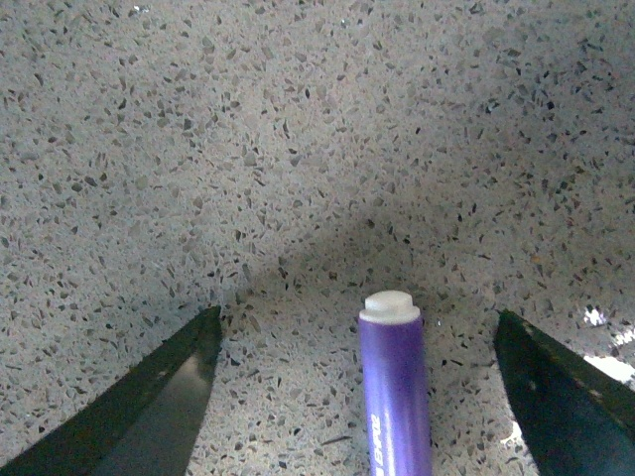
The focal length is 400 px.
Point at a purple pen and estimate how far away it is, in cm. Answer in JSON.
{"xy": [391, 329], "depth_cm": 9.2}
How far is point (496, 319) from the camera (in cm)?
10.4
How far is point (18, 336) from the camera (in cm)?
10.4
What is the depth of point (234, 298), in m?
0.103
